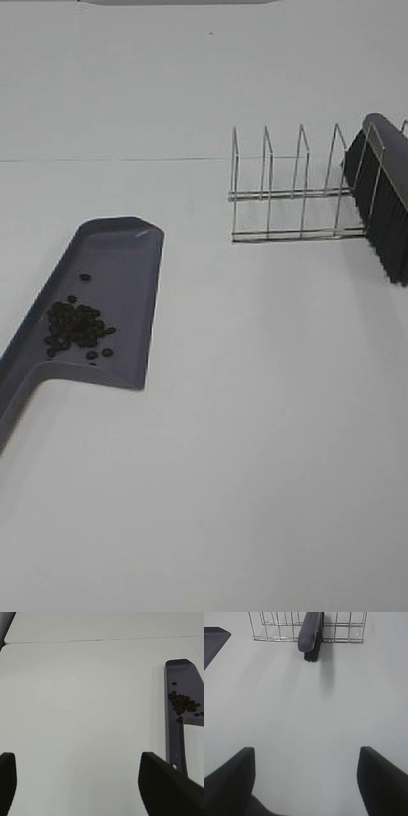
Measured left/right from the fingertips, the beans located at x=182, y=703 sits 0.24 m right.
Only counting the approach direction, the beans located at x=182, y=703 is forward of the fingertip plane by 0.36 m.
